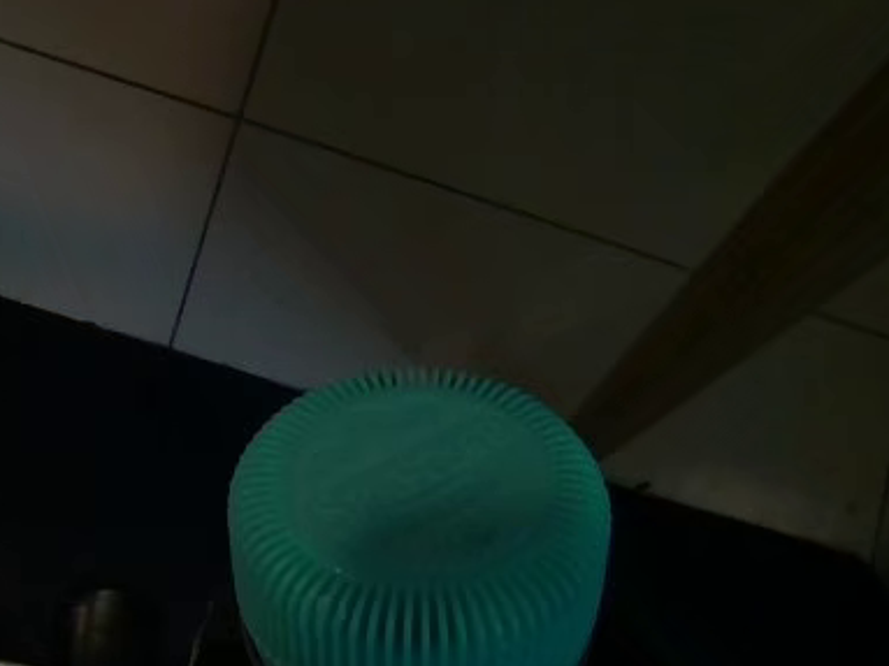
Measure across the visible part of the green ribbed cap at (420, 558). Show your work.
Real size: about 2.9 cm
Edge pixels: (233, 558), (604, 558)
Size in the image = 604 - 233 = 371 px
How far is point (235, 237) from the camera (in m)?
0.65
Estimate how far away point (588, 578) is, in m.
0.07
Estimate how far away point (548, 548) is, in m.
0.07
